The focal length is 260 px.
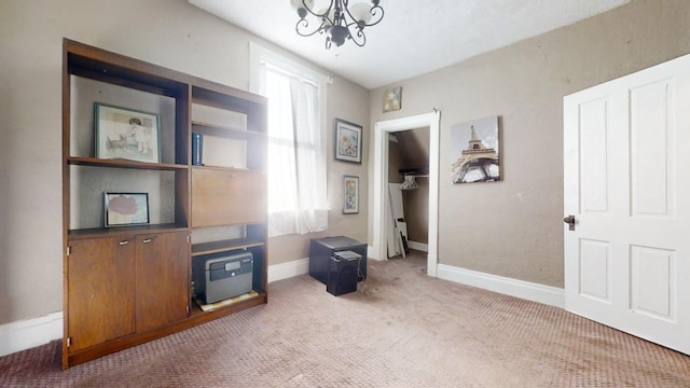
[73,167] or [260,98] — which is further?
[260,98]

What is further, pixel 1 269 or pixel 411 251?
pixel 411 251

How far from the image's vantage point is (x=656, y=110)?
6.22 feet

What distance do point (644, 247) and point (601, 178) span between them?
1.90ft

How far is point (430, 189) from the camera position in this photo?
3432 millimetres

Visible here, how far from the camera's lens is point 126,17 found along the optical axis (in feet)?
6.64

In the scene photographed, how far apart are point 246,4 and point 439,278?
3524mm

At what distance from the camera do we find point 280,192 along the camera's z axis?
3.06 metres

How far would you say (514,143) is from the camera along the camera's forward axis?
9.12ft

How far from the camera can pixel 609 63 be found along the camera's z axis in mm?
2279

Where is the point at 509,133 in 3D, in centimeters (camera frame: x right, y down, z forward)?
(175, -65, 281)

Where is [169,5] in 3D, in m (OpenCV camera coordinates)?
(-1.48, -1.59, 2.23)

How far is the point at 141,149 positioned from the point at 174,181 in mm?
347

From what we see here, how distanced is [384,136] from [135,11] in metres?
3.02

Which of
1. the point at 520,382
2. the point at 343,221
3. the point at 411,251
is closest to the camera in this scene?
the point at 520,382

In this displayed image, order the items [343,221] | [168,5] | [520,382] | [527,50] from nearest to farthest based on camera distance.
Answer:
[520,382]
[168,5]
[527,50]
[343,221]

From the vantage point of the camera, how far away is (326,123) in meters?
3.52

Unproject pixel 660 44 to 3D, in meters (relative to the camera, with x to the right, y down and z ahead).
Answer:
(2.47, -1.17, 2.07)

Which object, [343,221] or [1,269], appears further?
[343,221]

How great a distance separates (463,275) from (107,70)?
3791mm

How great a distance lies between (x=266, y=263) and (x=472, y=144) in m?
2.58

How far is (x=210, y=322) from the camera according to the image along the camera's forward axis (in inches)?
81.4

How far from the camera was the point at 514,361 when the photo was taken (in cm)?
166
